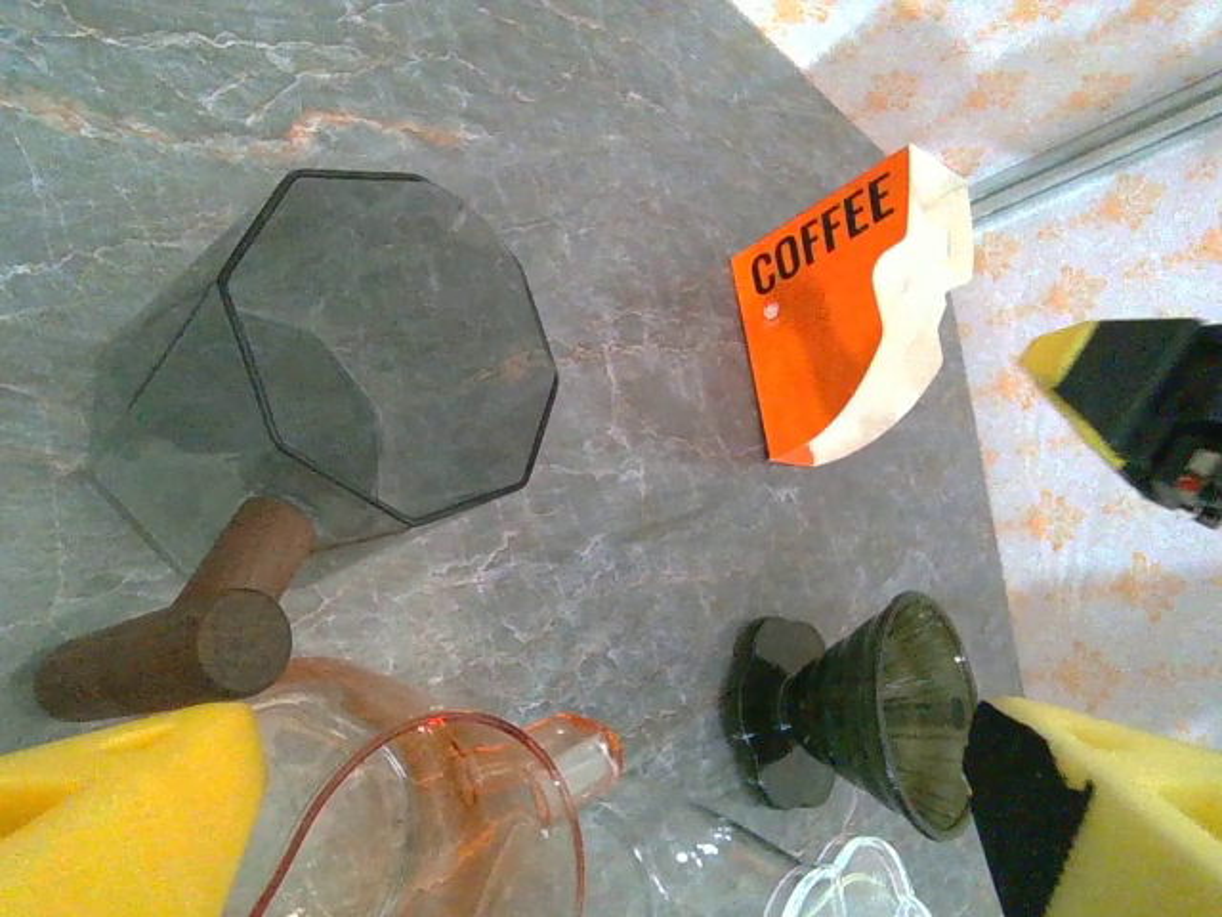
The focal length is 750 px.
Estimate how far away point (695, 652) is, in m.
0.356
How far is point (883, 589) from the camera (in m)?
0.505
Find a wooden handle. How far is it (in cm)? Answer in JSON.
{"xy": [153, 658], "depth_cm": 13.2}
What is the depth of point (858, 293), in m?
0.384
